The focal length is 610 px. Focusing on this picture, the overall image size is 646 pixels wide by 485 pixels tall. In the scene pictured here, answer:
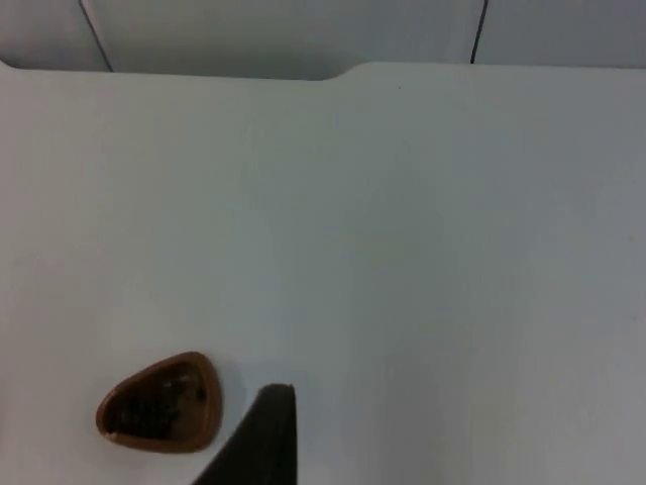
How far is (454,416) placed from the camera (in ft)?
1.581

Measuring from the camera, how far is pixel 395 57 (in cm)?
65.5

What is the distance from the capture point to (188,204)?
585 millimetres

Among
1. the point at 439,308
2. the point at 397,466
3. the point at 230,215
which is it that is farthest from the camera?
the point at 230,215

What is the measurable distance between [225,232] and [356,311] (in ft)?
0.473

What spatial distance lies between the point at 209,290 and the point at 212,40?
0.278 m

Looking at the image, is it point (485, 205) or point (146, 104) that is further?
point (146, 104)

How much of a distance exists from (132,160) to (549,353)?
0.425 meters

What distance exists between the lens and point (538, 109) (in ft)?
2.034

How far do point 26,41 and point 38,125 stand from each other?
0.334ft

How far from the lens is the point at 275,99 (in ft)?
2.105

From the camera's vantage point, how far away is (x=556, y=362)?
1.636 feet

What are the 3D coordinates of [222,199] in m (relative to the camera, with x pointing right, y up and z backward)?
(-0.094, 0.058, -0.586)

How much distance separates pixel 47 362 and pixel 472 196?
40.1cm

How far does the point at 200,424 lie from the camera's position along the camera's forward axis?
47.8 cm

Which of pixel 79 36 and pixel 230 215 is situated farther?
pixel 79 36

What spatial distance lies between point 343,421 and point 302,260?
14.8 cm

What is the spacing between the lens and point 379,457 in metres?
0.470

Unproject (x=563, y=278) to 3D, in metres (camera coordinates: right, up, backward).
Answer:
(0.208, -0.016, -0.533)

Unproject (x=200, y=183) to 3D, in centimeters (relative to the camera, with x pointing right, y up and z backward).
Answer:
(-11.7, 7.4, -59.6)

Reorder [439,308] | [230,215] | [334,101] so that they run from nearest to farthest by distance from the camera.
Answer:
[439,308] → [230,215] → [334,101]

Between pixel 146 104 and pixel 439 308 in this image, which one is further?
pixel 146 104

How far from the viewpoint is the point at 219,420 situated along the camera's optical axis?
1.569 ft
